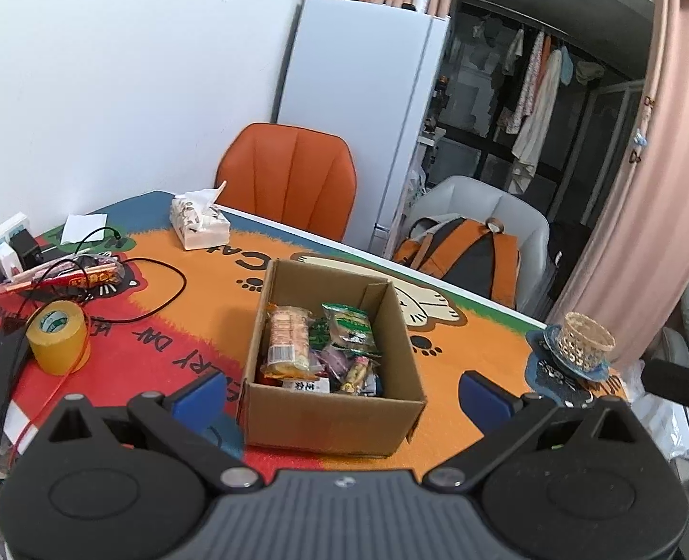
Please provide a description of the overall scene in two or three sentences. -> A robot gripper with blue pads is positioned before a table with a colorful, animal-themed covering, on which an open carton of packaged items stands. Cables, a roll of yellow tape, a pack of tissues and a small woven basket are also on the table. Behind it are an orange chair, a gray chair holding a backpack, a tall pale cabinet or refrigerator, and clothes hanging near a pink curtain.
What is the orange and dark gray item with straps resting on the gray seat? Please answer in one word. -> Backpack
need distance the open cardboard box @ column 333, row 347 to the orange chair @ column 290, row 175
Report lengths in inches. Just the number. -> 36.0
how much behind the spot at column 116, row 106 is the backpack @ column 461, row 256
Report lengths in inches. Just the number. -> 13.9
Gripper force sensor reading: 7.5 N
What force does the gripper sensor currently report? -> 7.5 N
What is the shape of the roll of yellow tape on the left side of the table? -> A ring with a hollow center
